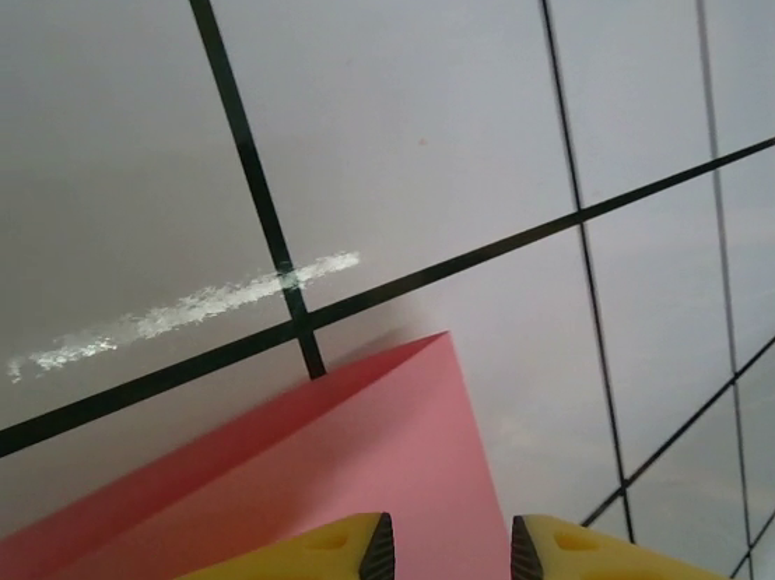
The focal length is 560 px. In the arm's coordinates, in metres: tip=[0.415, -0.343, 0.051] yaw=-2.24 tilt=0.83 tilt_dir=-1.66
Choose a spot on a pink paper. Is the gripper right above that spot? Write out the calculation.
Pink paper: at (384, 435)
Going straight down, the gripper lands at: (357, 495)
Offset right in the image ~ 0.008 m
Offset up in the image ~ 0.011 m
Image right, in the arm's axes = (cos(yaw), sin(yaw)) = (cos(-2.24), sin(-2.24)) = (-0.620, -0.784)
Image up, in the arm's axes = (-sin(yaw), cos(yaw)) = (0.784, -0.620)
Move = offset right * image right + offset up * image up = 0.008 * (-0.620, -0.784) + 0.011 * (0.784, -0.620) = (0.004, -0.013) m
New position = tip + move = (0.415, -0.343) + (0.004, -0.013) = (0.419, -0.356) m
Distance to move = sqrt(0.004**2 + (-0.013)**2) = 0.014 m
Lined up (within 0.02 m)? 0.014 < 0.02, so yes
